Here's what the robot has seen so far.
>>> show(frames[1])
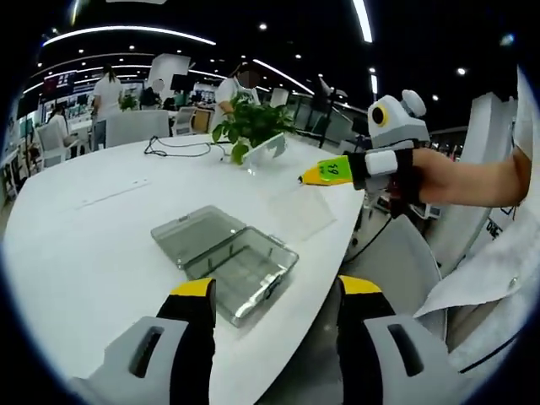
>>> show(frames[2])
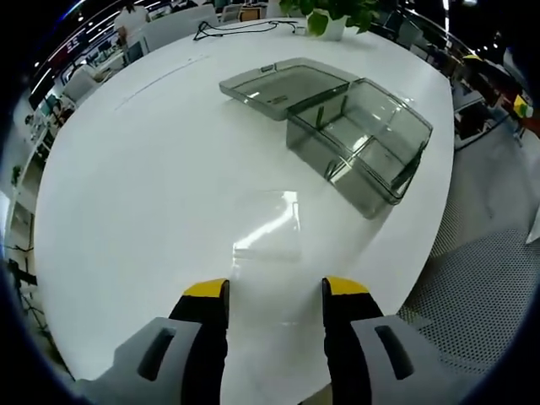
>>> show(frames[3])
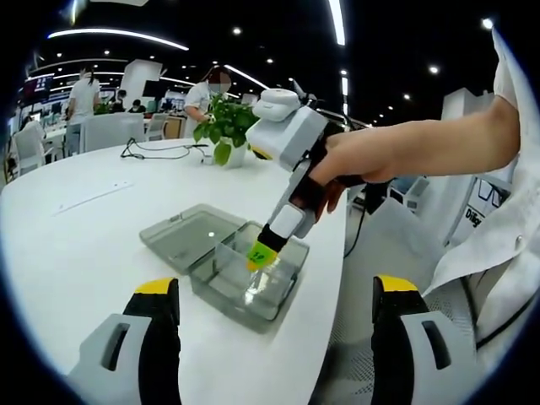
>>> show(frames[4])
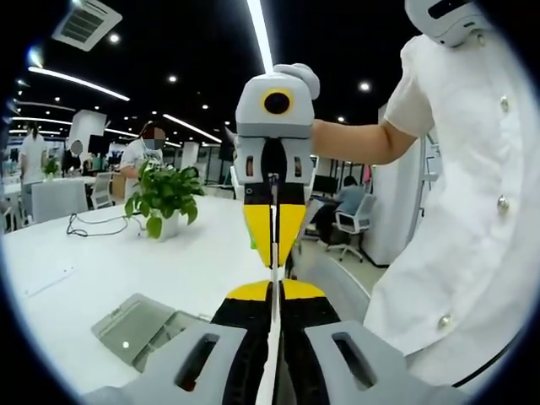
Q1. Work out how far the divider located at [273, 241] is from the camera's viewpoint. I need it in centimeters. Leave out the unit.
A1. 12.5

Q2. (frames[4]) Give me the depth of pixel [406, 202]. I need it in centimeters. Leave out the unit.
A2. 188.1

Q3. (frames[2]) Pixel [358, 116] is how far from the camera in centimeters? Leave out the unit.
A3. 20.1

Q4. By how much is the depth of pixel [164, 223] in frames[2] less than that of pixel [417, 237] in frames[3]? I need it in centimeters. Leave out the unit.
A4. 9.3

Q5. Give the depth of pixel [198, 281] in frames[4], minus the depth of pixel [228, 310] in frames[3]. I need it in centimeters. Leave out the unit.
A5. 24.5

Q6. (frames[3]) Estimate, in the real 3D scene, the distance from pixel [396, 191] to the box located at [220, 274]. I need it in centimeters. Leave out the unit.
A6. 255.2

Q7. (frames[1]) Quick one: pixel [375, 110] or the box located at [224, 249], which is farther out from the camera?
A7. box located at [224, 249]

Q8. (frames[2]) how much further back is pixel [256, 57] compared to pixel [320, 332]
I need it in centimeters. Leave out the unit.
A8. 18.5

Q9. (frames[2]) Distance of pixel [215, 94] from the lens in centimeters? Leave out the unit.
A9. 22.1

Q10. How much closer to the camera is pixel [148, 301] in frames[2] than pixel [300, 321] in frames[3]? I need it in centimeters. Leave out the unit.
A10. 8.9

